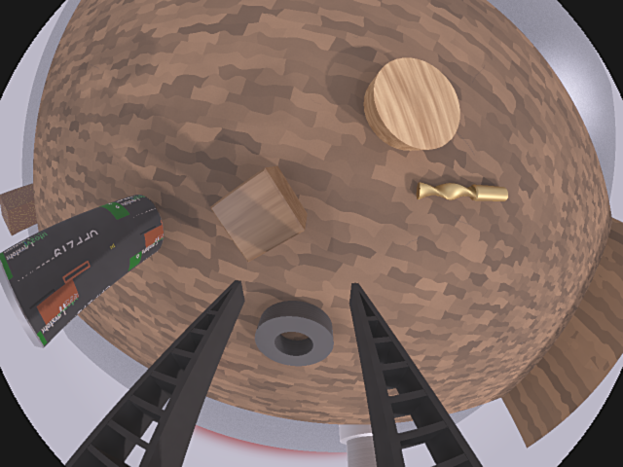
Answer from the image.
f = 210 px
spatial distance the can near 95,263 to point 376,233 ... 7 inches
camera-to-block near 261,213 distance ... 4 inches
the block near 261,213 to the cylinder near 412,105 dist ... 4 inches
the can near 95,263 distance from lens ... 3 inches
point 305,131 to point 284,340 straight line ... 7 inches
